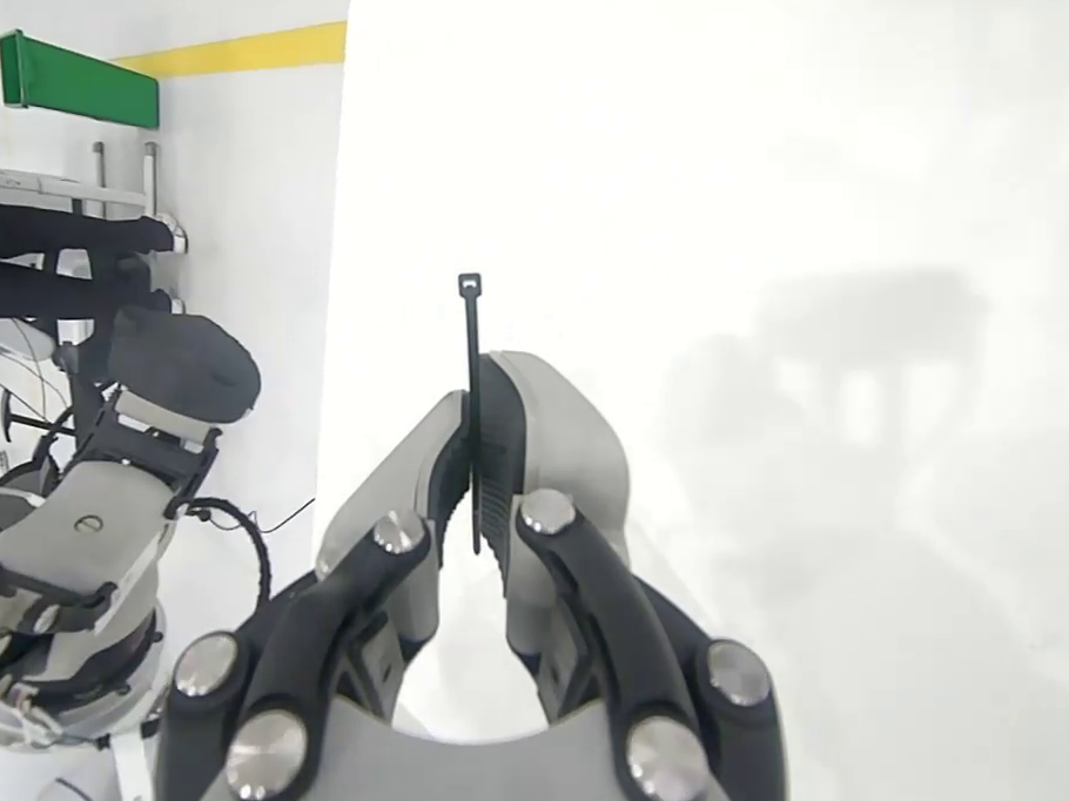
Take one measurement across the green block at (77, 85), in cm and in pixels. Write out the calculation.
Real span ≈ 21.3 cm
Endpoints: (73, 114), (82, 55)
Apparent span = √((82 - 73)² + (114 - 55)²) = 60 px
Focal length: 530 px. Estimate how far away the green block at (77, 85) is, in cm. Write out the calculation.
Distance = focal length × real span / apparent span = 530 × 21.3 / 60 = 188.2 cm
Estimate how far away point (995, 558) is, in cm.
19.8
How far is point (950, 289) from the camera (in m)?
0.199
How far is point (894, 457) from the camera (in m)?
0.214
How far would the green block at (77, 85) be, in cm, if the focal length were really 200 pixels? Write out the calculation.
Distance = focal length × real span / apparent span = 200 × 21.3 / 60 = 71.0 cm
